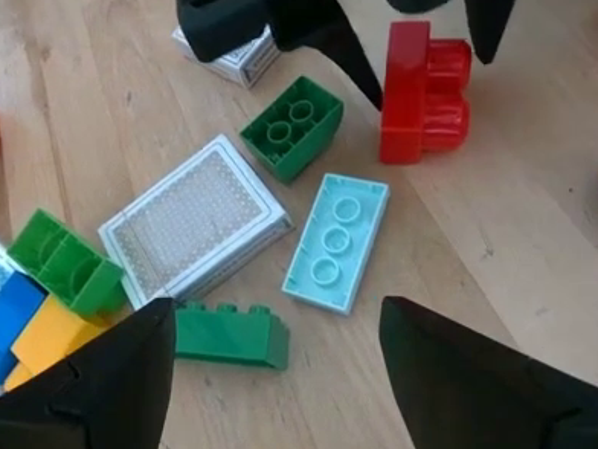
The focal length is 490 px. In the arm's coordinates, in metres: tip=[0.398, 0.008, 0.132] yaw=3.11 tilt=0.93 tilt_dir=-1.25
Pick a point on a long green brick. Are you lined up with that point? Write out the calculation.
Long green brick: at (232, 336)
Going straight down, the gripper lands at: (375, 400)
Offset right in the image ≈ -0.051 m
Offset up in the image ≈ 0.024 m
Image right, in the arm's axes = (cos(yaw), sin(yaw)) = (cos(3.11), sin(3.11)) = (-1.000, 0.032)
Image up, in the arm's axes = (-sin(yaw), cos(yaw)) = (-0.032, -1.000)
Move = offset right × image right + offset up × image up = -0.051 × (-1.000, 0.032) + 0.024 × (-0.032, -1.000) = (0.050, -0.026) m
Goal = tip + move = (0.398, 0.008) + (0.050, -0.026) = (0.448, -0.018) m
Distance to move = √(0.050² + (-0.026)²) = 0.056 m
Lined up (within 0.02 m)? 0.056 ≥ 0.02, so no
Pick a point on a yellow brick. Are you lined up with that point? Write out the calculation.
Yellow brick: at (55, 333)
Going straight down, the gripper lands at: (375, 400)
Offset right in the image ≈ -0.147 m
Offset up in the image ≈ 0.035 m
Image right, in the arm's axes = (cos(yaw), sin(yaw)) = (cos(3.11), sin(3.11)) = (-1.000, 0.032)
Image up, in the arm's axes = (-sin(yaw), cos(yaw)) = (-0.032, -1.000)
Move = offset right × image right + offset up × image up = -0.147 × (-1.000, 0.032) + 0.035 × (-0.032, -1.000) = (0.146, -0.040) m
Goal = tip + move = (0.398, 0.008) + (0.146, -0.040) = (0.544, -0.032) m
Distance to move = √(0.146² + (-0.040)²) = 0.151 m
Lined up (within 0.02 m)? 0.151 ≥ 0.02, so no
